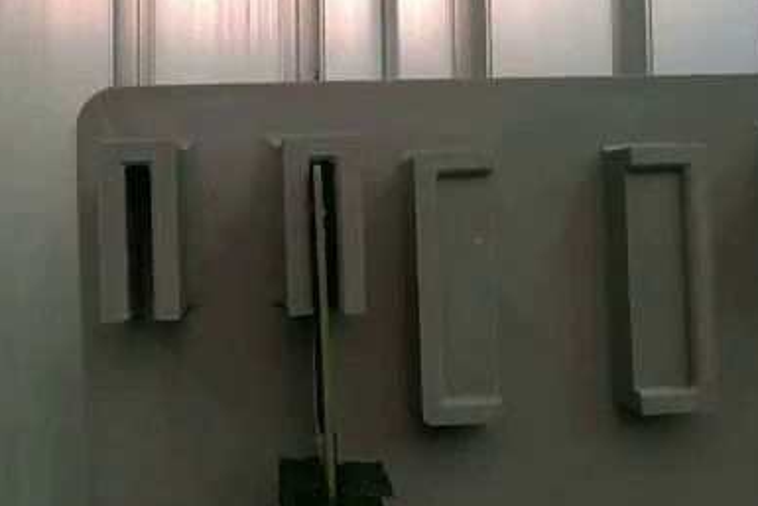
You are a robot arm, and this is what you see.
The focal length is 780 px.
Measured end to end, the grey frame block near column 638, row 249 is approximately 6 centimetres.
